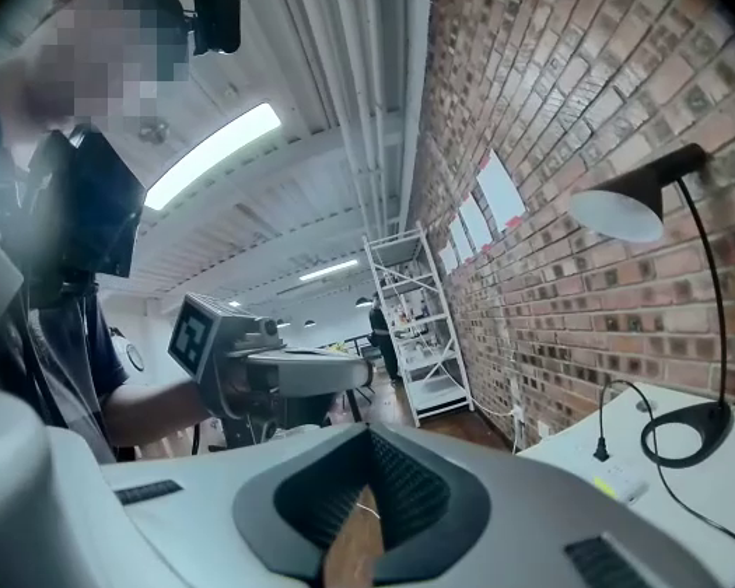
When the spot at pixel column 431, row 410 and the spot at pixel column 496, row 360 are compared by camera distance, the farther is the spot at pixel column 431, row 410.
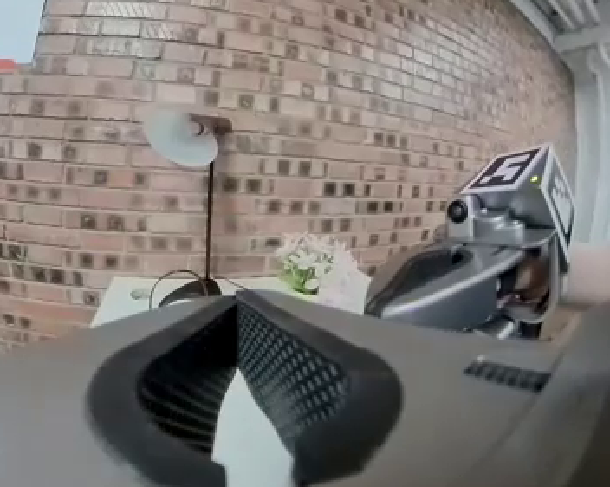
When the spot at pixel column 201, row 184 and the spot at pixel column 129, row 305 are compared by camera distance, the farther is the spot at pixel column 201, row 184.
